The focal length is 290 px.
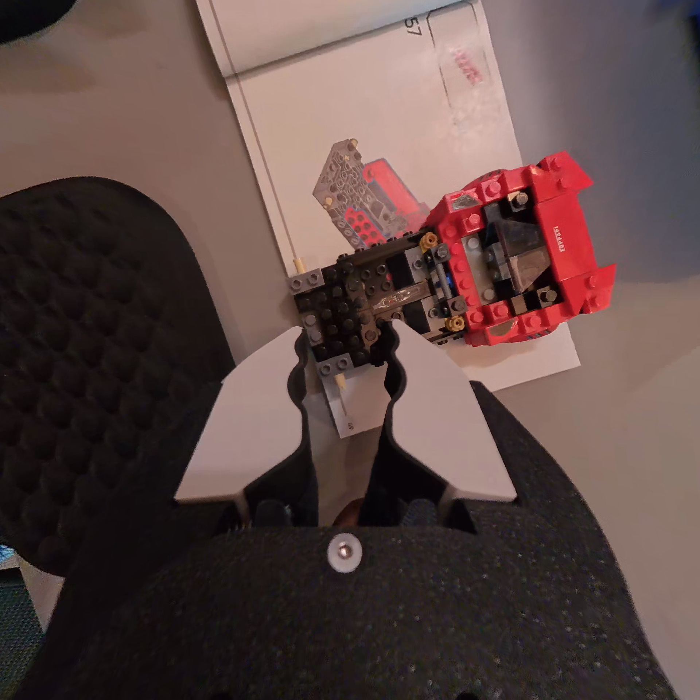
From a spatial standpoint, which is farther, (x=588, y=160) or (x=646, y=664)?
(x=588, y=160)

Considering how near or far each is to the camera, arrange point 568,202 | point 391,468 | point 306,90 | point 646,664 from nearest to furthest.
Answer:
point 646,664 → point 391,468 → point 568,202 → point 306,90

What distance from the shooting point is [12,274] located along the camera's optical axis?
0.428 ft

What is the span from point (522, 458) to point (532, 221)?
102 mm

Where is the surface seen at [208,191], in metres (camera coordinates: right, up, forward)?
(-0.071, 0.079, 0.147)

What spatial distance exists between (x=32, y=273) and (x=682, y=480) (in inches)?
13.21

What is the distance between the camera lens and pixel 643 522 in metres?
0.158

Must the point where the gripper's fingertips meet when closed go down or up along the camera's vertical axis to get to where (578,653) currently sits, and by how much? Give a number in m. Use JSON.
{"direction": "down", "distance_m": 0.051}

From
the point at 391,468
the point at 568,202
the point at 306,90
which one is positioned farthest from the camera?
the point at 306,90

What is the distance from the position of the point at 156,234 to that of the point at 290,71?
101 millimetres

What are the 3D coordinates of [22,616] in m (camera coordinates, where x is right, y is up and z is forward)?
(-0.222, -0.180, 0.199)

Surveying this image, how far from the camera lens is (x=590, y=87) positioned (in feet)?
0.475

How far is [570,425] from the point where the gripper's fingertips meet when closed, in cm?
12.8

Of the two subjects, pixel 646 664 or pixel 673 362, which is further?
pixel 673 362

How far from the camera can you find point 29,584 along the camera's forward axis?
0.516ft

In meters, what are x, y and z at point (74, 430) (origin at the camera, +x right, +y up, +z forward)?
(-0.125, -0.036, 0.134)

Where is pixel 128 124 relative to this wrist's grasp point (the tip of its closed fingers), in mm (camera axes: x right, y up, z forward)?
(-107, 101, 1)

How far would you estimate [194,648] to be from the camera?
0.132ft

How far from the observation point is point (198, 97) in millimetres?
144

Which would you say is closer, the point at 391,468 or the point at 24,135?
the point at 391,468

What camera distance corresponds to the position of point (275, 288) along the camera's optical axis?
0.150 meters

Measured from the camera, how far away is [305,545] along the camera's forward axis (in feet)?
0.166

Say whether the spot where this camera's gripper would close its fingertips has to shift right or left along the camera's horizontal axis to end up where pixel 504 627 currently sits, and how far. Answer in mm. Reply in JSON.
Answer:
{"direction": "right", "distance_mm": 23}

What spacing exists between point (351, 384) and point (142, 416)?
9.8cm

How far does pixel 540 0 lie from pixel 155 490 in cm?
25.3

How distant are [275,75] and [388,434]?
0.572 ft

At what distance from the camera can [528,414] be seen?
15.4 cm
